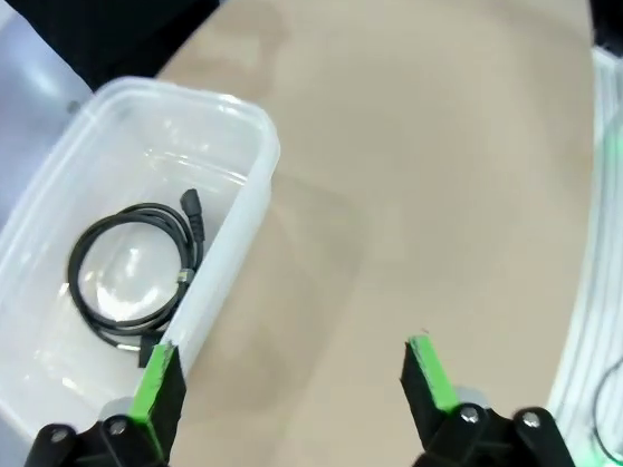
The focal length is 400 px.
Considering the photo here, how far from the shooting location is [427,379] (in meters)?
0.11

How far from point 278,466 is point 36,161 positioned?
1.90 metres

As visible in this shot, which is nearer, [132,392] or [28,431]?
[28,431]

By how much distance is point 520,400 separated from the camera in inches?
13.28

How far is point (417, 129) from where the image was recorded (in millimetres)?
460

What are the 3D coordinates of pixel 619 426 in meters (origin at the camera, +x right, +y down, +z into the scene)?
(0.467, 0.281, 0.429)

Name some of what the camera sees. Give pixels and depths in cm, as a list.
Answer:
- coil [133,270]: 39.7 cm

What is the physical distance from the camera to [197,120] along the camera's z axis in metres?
0.38

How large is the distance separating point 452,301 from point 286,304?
16.4 centimetres

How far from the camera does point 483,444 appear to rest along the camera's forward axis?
0.09m

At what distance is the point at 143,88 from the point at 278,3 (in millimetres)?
316

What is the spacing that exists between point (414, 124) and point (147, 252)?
0.34 metres

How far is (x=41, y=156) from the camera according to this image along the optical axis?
1.60 meters

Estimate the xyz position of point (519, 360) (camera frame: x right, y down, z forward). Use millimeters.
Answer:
(209, 124, 353)

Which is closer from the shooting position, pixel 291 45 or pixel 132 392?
pixel 132 392

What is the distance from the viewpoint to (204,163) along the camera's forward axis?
1.413 feet

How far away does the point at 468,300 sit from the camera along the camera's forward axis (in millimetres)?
380

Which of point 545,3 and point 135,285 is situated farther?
point 545,3
